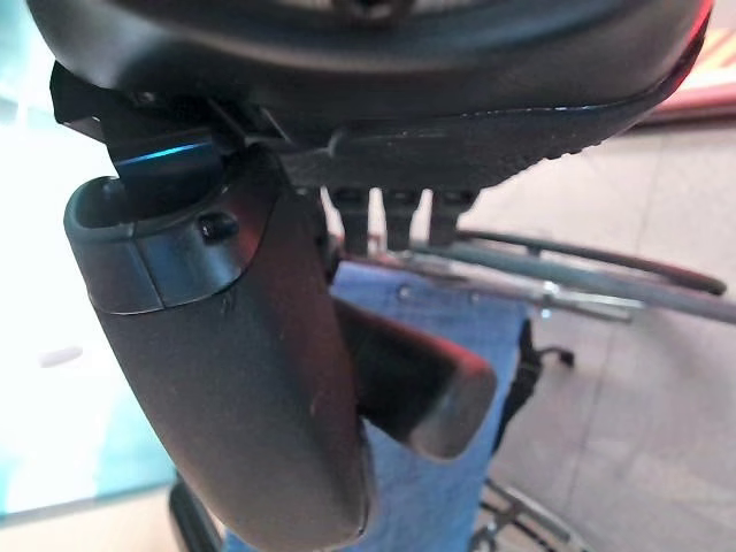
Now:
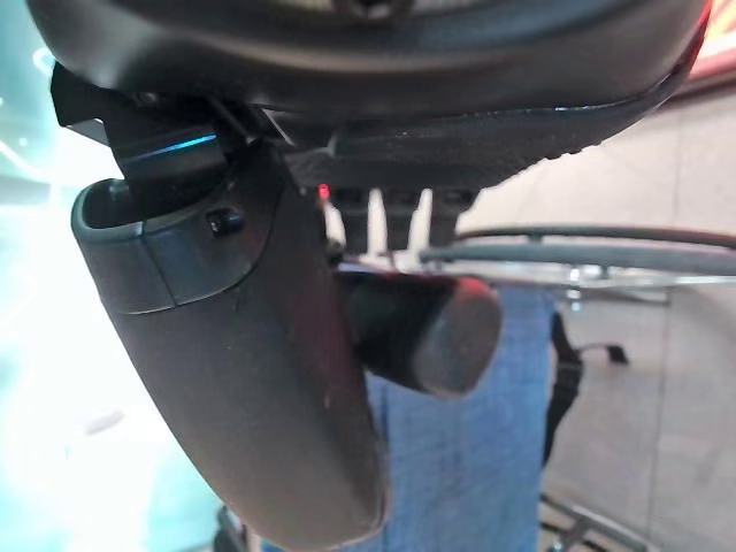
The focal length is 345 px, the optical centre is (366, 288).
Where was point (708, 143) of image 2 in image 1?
[686, 174]
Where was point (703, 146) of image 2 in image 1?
[680, 176]
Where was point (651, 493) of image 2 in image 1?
[573, 481]
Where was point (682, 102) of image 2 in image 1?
[665, 128]
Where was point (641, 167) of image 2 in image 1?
[620, 186]
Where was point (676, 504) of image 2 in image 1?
[593, 493]
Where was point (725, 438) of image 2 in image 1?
[645, 443]
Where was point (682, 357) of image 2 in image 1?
[621, 367]
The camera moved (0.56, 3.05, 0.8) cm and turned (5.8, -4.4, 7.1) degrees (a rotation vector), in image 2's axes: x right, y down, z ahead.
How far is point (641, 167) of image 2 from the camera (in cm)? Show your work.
Match in image 1: (620, 186)
Lens distortion: small
Without the rotation = (620, 186) rotated by (-5.8, 4.4, -7.1) degrees = (641, 185)
Parallax in y = 185 - 167 = 18 px
Pixels from centre = 185 - 288 = -103 px
Depth = (focal length × move down - pixels from centre × move ahead) / parallax = (345 × 3.05 - (-103) × 0.8) / 18 = (1052.25 - (-82.4)) / 18 = 1134.65 / 18 = 63.0 cm
